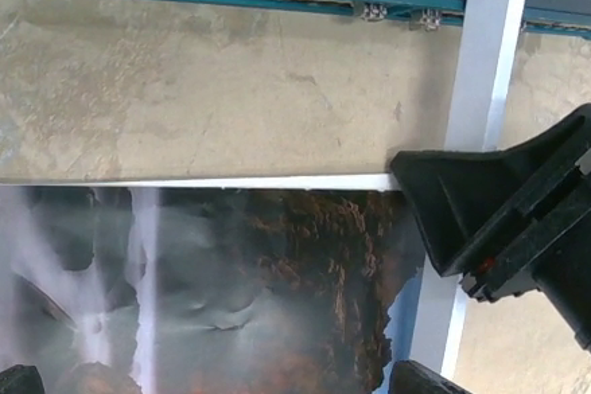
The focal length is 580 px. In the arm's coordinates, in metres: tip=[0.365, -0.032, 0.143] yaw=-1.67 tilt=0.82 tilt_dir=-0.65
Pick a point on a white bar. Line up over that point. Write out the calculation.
White bar: pixel (477, 58)
Going straight down, the gripper lands at: (86, 290)
Gap right in the picture ≈ 0.185 m
Gap up in the picture ≈ 0.109 m
Picture right, in the arm's axes = (cos(yaw), sin(yaw)) = (cos(-1.67), sin(-1.67)) = (-0.099, -0.995)
Picture up, in the arm's axes = (-sin(yaw), cos(yaw)) = (0.995, -0.099)
Move = gap right × picture right + gap up × picture up = 0.185 × (-0.099, -0.995) + 0.109 × (0.995, -0.099) = (0.090, -0.195) m
New position = tip + move = (0.365, -0.032) + (0.090, -0.195) = (0.455, -0.227) m
Distance to move = √(0.090² + (-0.195)²) = 0.215 m
Lined up before the move (within 0.02 m)? 0.215 ≥ 0.02, so no
